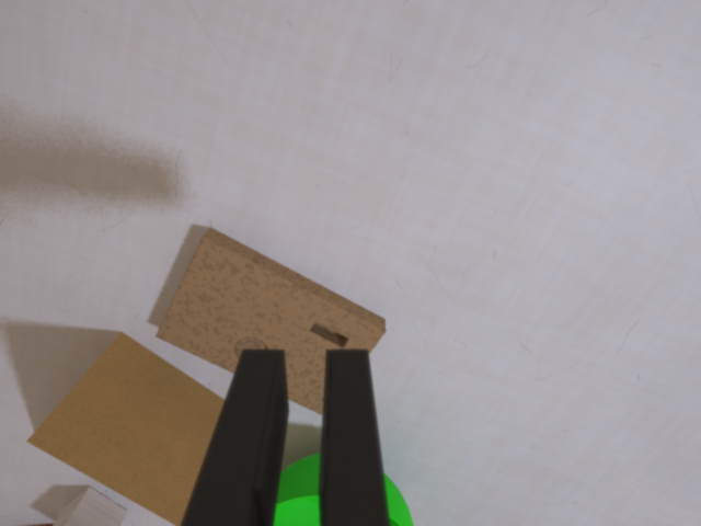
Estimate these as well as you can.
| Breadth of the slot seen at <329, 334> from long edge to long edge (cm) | 0.7 |
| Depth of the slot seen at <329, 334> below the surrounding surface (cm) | 0.9 |
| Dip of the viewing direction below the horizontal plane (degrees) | 64 |
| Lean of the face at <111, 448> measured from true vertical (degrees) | 0 |
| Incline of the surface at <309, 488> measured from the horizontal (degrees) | 88 |
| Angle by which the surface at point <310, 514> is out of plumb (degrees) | 47 |
